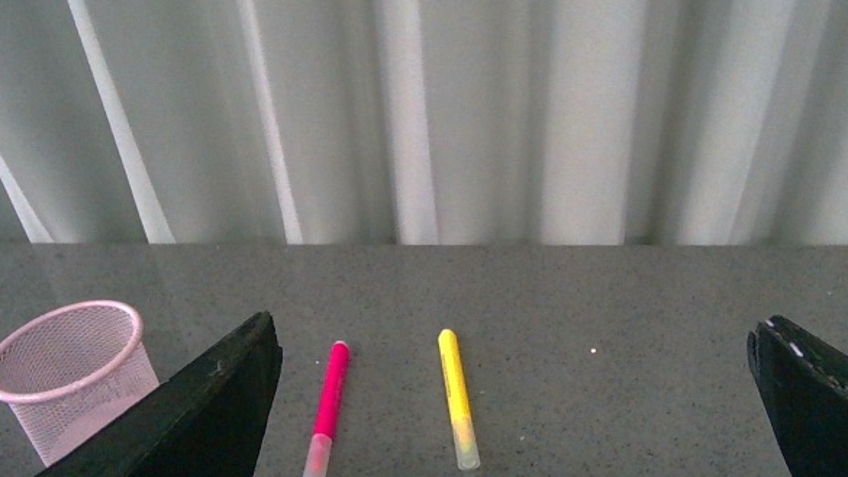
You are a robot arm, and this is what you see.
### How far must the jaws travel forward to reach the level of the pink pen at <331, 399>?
23.1 cm

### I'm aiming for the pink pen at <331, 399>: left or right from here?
left

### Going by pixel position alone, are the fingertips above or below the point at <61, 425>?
above

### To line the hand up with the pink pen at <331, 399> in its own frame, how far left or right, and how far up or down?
left 10.7 cm, down 28.3 cm

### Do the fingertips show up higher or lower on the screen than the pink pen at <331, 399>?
higher

